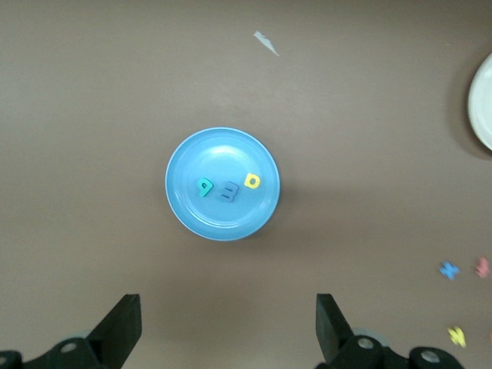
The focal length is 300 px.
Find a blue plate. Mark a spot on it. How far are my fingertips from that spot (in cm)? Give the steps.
Where the fingertips would meet: at (229, 300), depth: about 16.4 cm
Blue plate: at (223, 180), depth: about 52.9 cm
Forward = object depth - fingertip depth = 52.9 - 16.4 = 36.5 cm
Right of the fingertips: about -3.4 cm
Down from the fingertips: about -7.6 cm
Total distance = sqrt(forward^2 + right^2 + down^2) = sqrt(36.5^2 + (-3.4)^2 + (-7.6)^2) = 37.4 cm
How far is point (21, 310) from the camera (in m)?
0.594
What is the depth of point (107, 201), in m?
0.549
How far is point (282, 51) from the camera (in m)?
0.494
